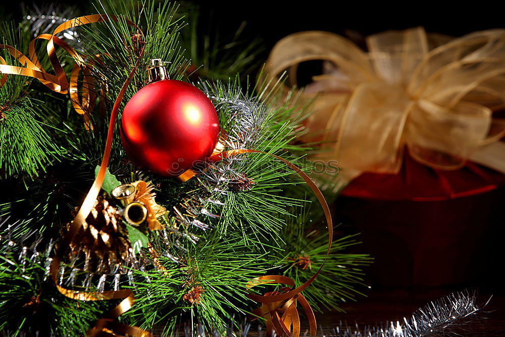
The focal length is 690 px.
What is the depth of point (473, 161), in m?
0.647
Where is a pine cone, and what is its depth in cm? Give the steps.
Pixel: (100, 241)
Opposite edges: (95, 272), (107, 200)
Size in pixels = sqrt((107 - 95)**2 + (272 - 200)**2) = 73 px
Real size ~ 4.6 cm
Distance = focal length * real size / size in pixels = 690 * 4.6 / 73 = 43.5 cm
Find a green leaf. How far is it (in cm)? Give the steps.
Pixel: (136, 238)
Opposite edges: (125, 222), (141, 247)
Size in pixels = sqrt((141 - 125)**2 + (247 - 222)**2) = 30 px
Real size ~ 1.9 cm
Distance = focal length * real size / size in pixels = 690 * 1.9 / 30 = 43.7 cm
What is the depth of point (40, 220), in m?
0.475
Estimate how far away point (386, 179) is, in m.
0.627
